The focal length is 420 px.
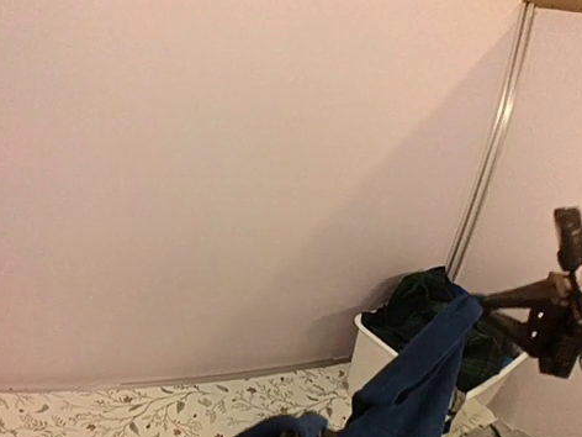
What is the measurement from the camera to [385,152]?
2.593ft

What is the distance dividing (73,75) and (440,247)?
861mm

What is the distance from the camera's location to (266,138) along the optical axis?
0.67 metres

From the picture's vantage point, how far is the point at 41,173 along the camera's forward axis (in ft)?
1.70

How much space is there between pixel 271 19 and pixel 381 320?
0.58 m

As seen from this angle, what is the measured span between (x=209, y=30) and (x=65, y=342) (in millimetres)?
545

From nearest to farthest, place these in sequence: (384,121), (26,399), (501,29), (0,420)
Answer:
(0,420) < (26,399) < (384,121) < (501,29)

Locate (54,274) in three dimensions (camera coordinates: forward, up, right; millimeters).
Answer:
(573, -83, -363)

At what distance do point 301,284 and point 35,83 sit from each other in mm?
584

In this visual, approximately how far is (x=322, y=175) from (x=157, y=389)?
1.609 feet

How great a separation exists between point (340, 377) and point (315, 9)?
2.378ft

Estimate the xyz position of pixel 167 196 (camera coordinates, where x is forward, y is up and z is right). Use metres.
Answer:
(0.622, 0.033, -0.189)

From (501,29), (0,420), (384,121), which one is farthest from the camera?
(501,29)

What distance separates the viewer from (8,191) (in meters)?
0.50

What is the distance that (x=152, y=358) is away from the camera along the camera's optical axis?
2.325 ft

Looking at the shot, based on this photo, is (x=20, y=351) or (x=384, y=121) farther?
(x=384, y=121)

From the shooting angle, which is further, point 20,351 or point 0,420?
point 20,351

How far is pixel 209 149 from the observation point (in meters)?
0.63

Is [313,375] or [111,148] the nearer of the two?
[111,148]

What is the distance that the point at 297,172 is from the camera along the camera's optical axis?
0.72 metres

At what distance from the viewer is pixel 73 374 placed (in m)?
0.64

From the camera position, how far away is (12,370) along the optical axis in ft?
1.91

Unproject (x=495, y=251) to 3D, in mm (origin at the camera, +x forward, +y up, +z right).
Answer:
(937, -77, 495)
